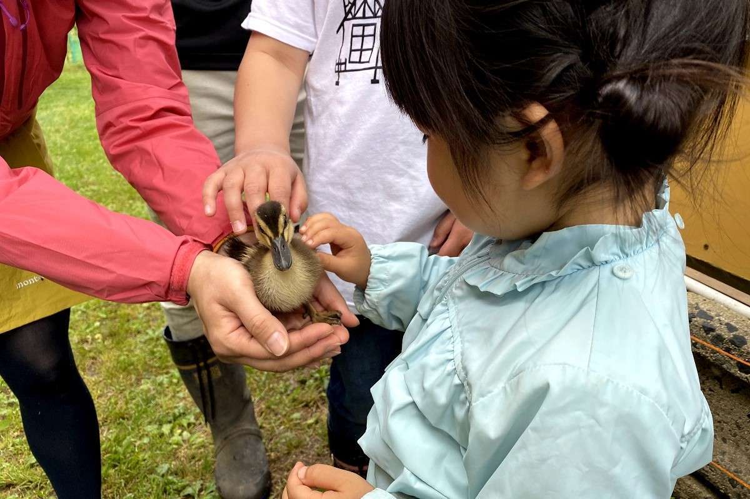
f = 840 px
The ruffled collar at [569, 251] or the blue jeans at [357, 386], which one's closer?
ruffled collar
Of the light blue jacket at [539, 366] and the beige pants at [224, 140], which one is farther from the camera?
beige pants
